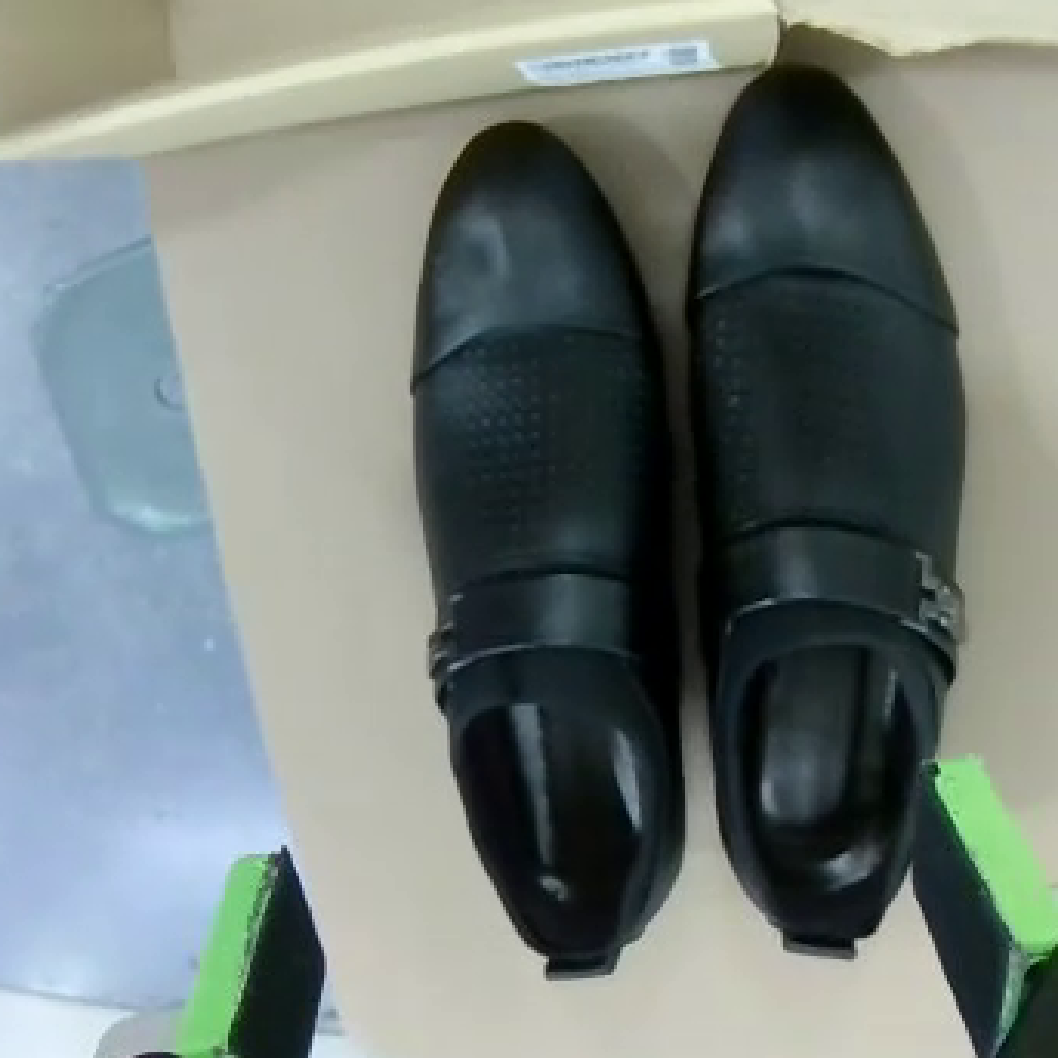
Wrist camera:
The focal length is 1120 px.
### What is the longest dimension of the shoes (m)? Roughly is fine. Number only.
0.28

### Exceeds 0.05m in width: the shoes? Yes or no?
Yes.

